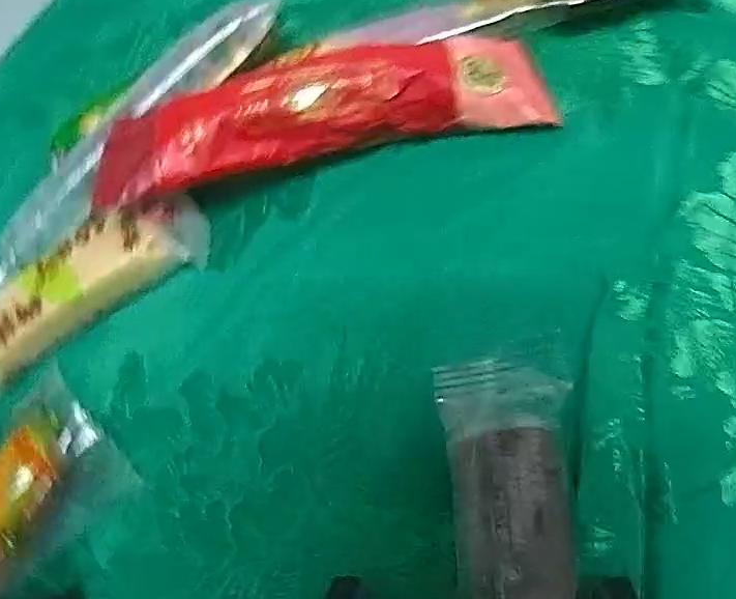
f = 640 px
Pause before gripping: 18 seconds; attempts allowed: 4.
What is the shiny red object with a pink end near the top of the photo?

It is a wrapped snack packet.

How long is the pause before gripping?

The pause before gripping is 18 seconds.

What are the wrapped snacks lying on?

The wrapped snacks are lying on a shiny green surface.

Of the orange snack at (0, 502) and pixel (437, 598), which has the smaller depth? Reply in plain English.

Pixel (437, 598), I think.

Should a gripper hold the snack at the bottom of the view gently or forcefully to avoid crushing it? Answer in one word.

Gently

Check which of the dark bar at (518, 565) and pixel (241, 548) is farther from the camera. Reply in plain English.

pixel (241, 548)

